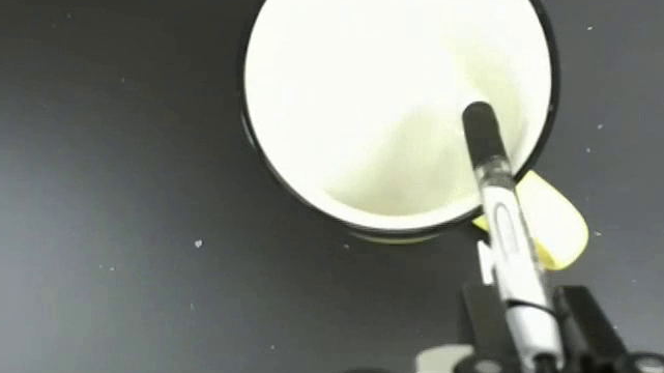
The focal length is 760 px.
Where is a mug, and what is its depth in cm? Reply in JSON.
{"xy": [401, 26], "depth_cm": 24.1}
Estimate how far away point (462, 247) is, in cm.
30.6
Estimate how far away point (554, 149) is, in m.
0.310
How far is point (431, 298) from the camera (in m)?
0.304
